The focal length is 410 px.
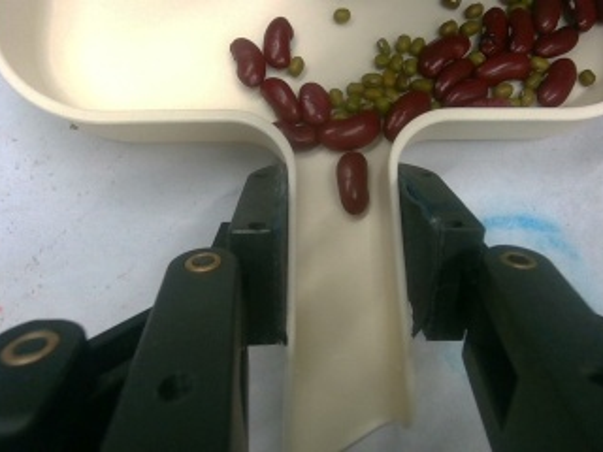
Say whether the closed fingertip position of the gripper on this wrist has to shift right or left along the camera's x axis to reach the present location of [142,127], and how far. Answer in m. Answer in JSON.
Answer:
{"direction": "left", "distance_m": 0.046}

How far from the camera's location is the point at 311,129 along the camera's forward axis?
10.7cm

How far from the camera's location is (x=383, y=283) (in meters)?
0.099

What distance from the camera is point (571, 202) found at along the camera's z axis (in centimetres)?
10.9

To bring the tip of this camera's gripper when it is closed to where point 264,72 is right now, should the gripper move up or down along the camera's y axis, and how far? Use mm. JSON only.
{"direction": "up", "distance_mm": 38}

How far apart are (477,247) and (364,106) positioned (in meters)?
0.053

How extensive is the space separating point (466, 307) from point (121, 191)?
93 mm

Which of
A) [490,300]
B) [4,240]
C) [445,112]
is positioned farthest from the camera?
[4,240]

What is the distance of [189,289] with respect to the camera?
2.56 inches

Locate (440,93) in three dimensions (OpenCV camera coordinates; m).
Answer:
(0.037, -0.035, 0.107)

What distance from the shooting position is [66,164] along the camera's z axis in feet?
0.385

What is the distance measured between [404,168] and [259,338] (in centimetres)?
5.2

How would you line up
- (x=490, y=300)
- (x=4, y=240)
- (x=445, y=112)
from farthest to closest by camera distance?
(x=4, y=240) > (x=445, y=112) > (x=490, y=300)

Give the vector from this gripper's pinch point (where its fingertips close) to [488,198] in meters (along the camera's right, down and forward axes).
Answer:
(0.043, -0.003, 0.003)

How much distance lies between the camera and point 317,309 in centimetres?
9.9

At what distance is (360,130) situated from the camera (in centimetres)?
10.4

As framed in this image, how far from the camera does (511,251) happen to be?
2.85 inches

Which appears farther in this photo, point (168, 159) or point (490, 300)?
point (168, 159)

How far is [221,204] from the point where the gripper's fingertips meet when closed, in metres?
0.032

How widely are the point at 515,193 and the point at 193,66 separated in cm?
9.8

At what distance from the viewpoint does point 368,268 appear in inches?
3.96

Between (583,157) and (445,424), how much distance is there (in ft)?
0.271

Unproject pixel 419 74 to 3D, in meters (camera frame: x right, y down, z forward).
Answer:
(0.032, -0.042, 0.110)

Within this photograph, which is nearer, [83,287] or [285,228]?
[285,228]

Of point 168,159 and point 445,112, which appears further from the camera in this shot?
point 168,159

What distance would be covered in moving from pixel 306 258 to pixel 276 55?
2.21 inches

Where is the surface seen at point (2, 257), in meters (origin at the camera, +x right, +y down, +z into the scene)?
(-0.081, 0.008, 0.113)
